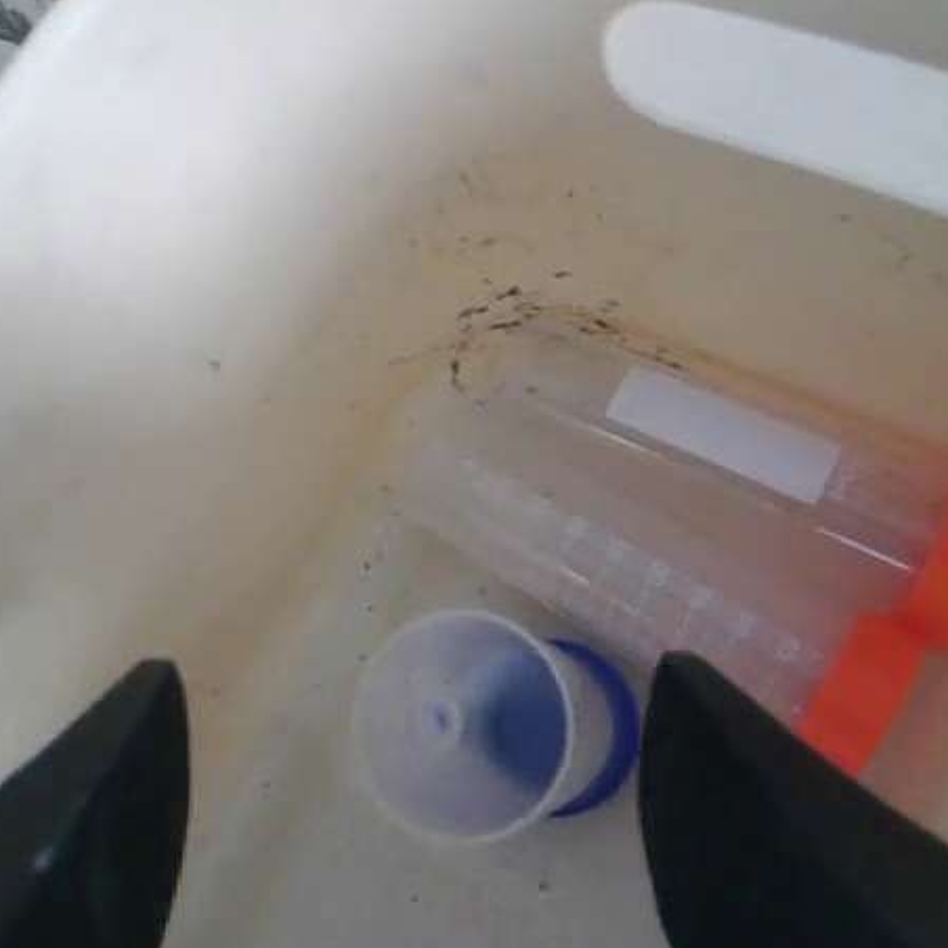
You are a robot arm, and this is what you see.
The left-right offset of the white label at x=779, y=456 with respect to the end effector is 8 centimeters to the right.
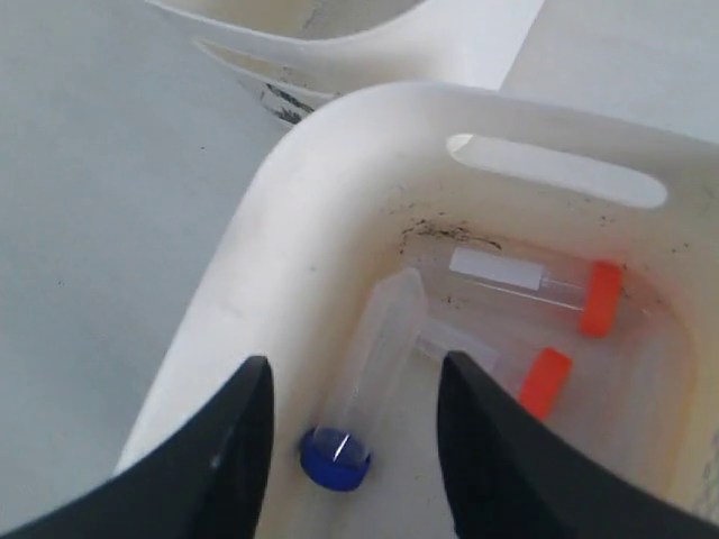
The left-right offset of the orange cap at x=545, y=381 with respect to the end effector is 9 centimeters to the right.
